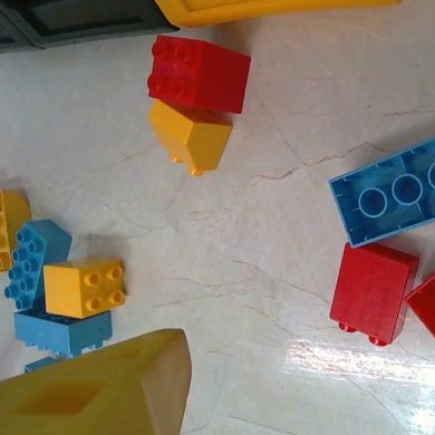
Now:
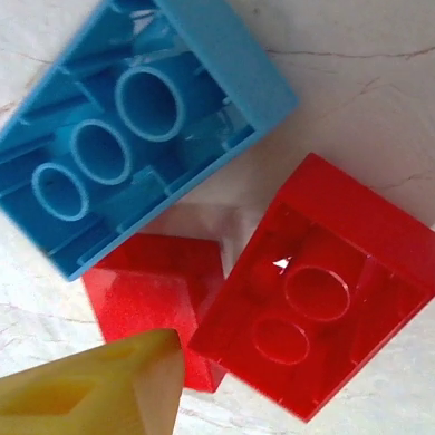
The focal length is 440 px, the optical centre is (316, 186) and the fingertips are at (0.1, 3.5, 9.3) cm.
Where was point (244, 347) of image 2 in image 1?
out of view
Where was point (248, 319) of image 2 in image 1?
out of view
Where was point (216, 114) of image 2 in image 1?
out of view
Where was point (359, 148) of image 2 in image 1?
out of view
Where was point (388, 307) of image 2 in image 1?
out of view
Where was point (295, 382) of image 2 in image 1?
out of view
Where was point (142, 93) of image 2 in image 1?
out of view
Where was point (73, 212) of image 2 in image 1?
[373, 213]
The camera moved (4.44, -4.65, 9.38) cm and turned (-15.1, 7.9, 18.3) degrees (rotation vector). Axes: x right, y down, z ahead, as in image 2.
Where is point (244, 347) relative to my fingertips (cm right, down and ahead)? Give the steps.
In image 1: out of view, so can't triangulate
Estimated depth: about 9.5 cm
Right of the camera = (x - centre x) * depth / focal length = (244 - 316) * 9.5 / 440 = -1.6 cm
Down from the camera = (y - centre y) * depth / focal length = (347 - 186) * 9.5 / 440 = 3.5 cm
From the fingertips = (right, down, depth) - fingertips = (-1.6, 3.5, 9.5) - (0.1, 3.5, 9.3) = (-1.7, 0.0, 0.2) cm
Would closing now pinch that exact spot? yes
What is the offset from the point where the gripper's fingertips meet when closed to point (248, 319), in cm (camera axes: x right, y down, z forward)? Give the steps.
In image 1: out of view, so can't triangulate
Estimated depth: about 9.5 cm
Right of the camera = (x - centre x) * depth / focal length = (248 - 316) * 9.5 / 440 = -1.5 cm
Down from the camera = (y - centre y) * depth / focal length = (319 - 186) * 9.5 / 440 = 2.9 cm
From the fingertips = (right, down, depth) - fingertips = (-1.5, 2.9, 9.5) - (0.1, 3.5, 9.3) = (-1.6, -0.6, 0.2) cm
Would closing now pinch that exact spot? yes
